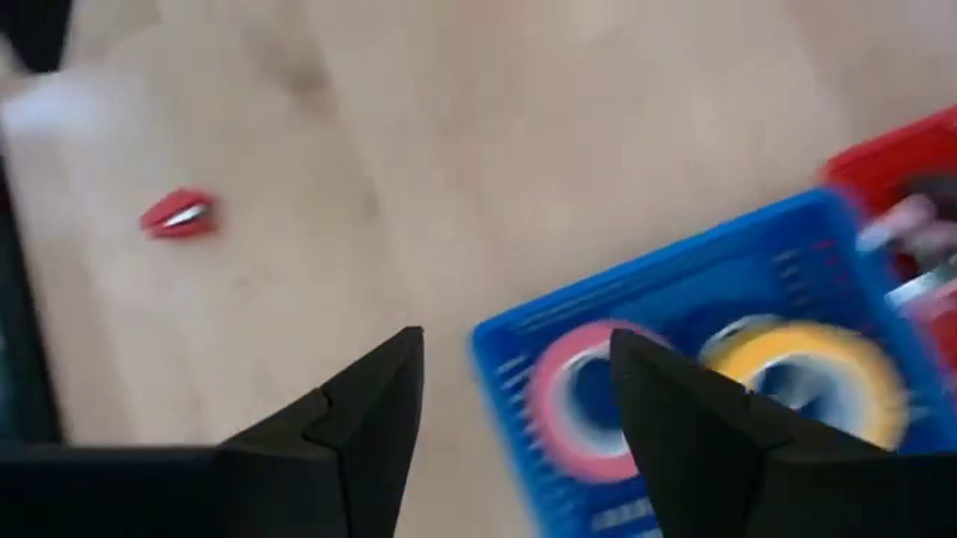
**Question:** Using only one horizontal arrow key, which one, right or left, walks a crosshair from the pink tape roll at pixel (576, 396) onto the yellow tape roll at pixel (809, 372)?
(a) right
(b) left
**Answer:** (a)

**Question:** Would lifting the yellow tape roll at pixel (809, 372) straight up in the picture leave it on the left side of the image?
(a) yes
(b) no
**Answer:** (b)

